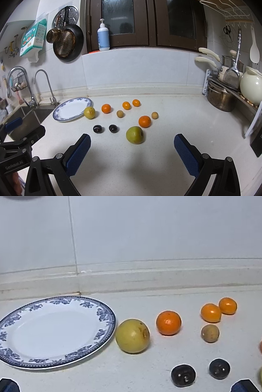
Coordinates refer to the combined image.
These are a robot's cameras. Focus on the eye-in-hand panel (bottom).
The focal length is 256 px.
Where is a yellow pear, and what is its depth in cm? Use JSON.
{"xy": [133, 336], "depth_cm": 34.5}
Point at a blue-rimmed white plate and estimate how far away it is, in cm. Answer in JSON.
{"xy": [54, 332], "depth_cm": 41.8}
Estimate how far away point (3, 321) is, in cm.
43.5
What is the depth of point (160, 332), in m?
0.40
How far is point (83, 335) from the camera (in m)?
0.40
